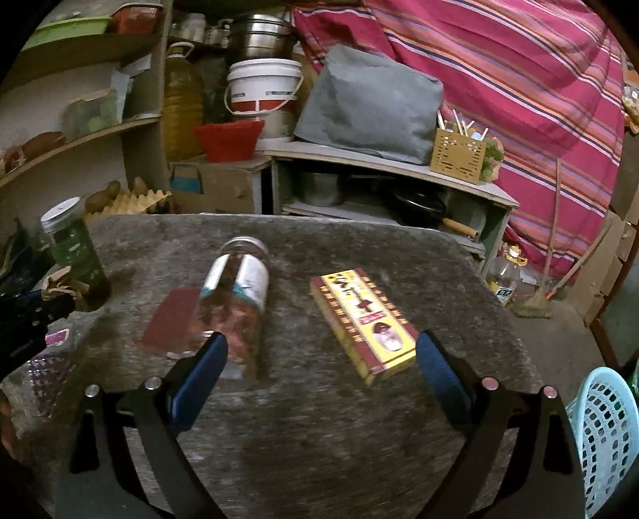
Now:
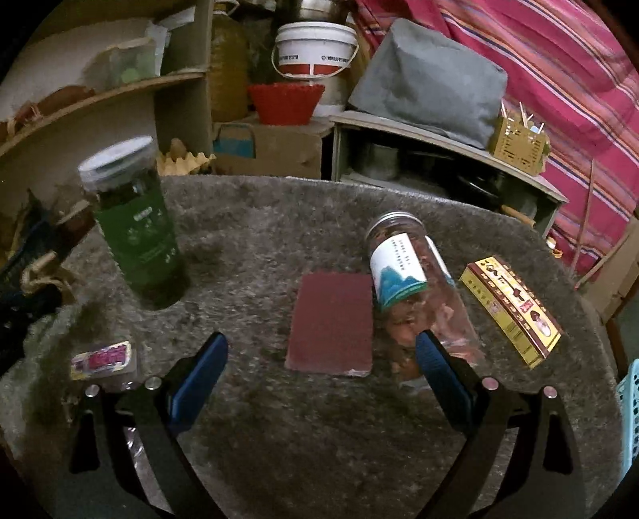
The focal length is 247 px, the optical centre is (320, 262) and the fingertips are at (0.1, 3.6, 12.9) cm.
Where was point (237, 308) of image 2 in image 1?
[130, 312]
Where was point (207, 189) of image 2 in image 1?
[139, 226]
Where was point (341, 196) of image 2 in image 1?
[232, 227]
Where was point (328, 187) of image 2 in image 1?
[223, 220]
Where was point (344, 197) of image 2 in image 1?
[233, 227]
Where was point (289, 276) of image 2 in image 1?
[167, 291]
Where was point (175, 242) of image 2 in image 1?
[100, 266]
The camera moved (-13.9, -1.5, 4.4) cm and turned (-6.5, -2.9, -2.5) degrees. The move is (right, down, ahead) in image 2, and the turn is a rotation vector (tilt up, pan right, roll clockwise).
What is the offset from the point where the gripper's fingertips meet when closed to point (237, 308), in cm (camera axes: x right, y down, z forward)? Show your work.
In image 1: (130, 312)
Lens distortion: too large to triangulate
Depth by eye ≈ 18.0 cm
Right of the camera ≈ -6.4 cm
Down from the camera ≈ 3.6 cm
From the fingertips = (right, down, depth) - fingertips = (-6.4, 3.6, 18.0) - (0.1, 3.6, 12.9) = (-6.5, 0.0, 5.1) cm
Between the fingers? no
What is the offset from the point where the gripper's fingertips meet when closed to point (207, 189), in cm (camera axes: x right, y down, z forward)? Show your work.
In image 1: (139, 226)
Lens distortion: too large to triangulate
Depth by eye ≈ 30.1 cm
Right of the camera ≈ -15.4 cm
Down from the camera ≈ -9.8 cm
From the fingertips = (right, down, depth) - fingertips = (-15.4, -9.8, 30.1) - (0.1, 3.6, 12.9) = (-15.5, -13.4, 17.2) cm
Between the fingers? no
